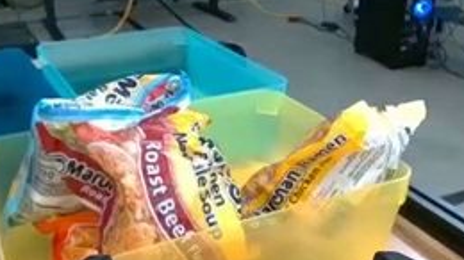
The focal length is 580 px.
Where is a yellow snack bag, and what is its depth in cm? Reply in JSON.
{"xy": [348, 155], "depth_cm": 32.9}
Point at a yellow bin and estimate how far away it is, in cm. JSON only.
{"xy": [316, 241], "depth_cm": 34.6}
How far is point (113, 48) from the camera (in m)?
0.690
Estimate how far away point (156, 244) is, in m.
0.299
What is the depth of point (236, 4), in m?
4.725
